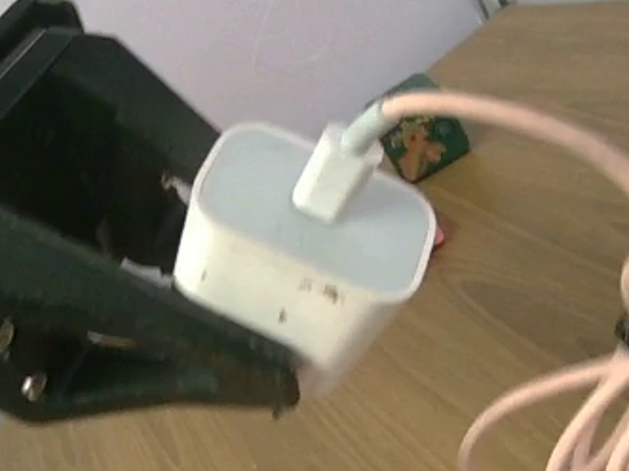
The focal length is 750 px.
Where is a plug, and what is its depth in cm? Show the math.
Position in the image: (306, 244)
Opposite edges: (208, 160), (391, 314)
Size in the image = √((391 − 208)² + (314 − 160)²) = 239 px
Real size ≈ 4.1 cm
Depth = focal length × real size ÷ size in the image = 750 × 4.1 ÷ 239 = 12.9 cm
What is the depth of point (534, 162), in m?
0.497
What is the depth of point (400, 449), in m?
0.380
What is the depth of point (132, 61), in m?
0.171
